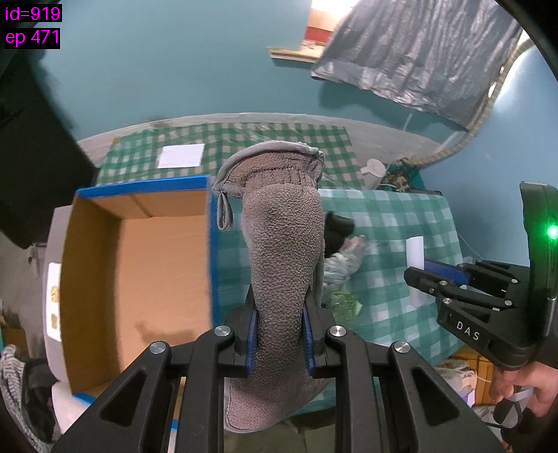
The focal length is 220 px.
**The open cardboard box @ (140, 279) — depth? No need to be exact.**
about 11 in

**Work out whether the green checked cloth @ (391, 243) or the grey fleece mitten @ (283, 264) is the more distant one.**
the green checked cloth

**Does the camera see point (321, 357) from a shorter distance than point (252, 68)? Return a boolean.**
true

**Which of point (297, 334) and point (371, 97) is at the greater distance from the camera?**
point (371, 97)

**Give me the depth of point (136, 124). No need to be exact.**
about 29 in

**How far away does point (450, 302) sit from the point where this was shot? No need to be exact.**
about 4 in

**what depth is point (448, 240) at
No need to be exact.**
about 16 in

